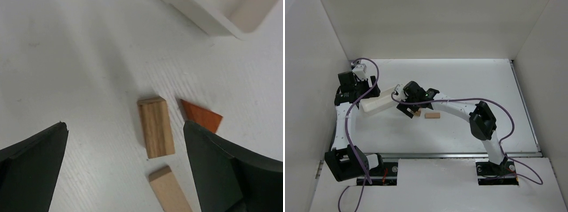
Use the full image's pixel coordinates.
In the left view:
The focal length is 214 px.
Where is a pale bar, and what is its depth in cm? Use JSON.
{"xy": [174, 196], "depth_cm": 25.0}
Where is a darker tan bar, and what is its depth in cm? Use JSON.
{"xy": [156, 127], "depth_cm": 22.1}
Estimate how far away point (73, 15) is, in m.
0.228
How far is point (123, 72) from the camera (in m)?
0.240
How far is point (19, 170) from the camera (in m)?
0.087
